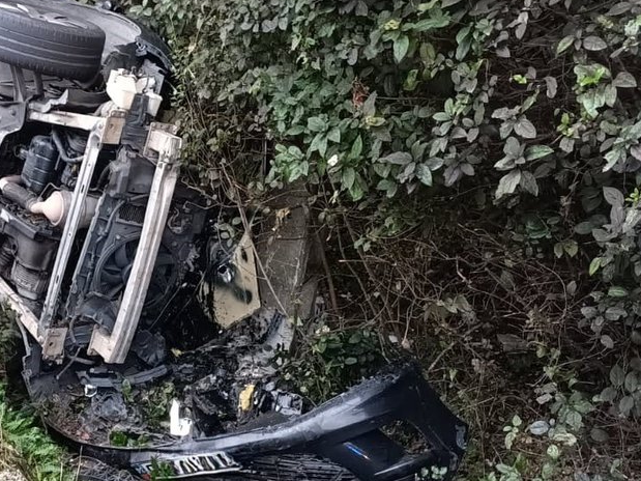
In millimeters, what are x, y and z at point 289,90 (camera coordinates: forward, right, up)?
(2898, -120, 569)

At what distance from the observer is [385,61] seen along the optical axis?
266 cm

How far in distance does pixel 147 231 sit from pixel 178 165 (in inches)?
12.7

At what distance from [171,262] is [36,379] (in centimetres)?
85

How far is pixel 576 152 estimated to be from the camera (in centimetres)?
248

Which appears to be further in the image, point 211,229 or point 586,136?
point 211,229

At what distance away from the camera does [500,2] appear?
2.29 meters

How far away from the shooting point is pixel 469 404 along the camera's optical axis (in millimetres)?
3507

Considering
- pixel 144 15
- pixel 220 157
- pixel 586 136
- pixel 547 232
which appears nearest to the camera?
pixel 586 136

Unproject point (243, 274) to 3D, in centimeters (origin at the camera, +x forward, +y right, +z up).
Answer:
(372, -38, -16)

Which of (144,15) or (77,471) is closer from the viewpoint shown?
(77,471)

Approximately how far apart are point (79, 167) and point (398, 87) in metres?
1.50

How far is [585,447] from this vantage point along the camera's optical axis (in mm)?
3166

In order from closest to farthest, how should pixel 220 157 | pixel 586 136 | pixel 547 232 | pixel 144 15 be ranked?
pixel 586 136, pixel 547 232, pixel 220 157, pixel 144 15

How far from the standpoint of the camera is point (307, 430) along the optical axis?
9.85ft

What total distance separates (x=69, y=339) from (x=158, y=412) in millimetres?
551

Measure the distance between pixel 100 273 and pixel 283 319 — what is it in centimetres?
95

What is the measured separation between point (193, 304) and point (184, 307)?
0.15ft

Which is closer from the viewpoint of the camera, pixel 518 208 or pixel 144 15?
pixel 518 208

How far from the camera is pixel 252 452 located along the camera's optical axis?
309cm

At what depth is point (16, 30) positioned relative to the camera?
124 inches

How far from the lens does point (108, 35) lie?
12.2ft

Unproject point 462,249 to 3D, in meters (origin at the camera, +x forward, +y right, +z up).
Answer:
(3.24, 0.57, -0.03)
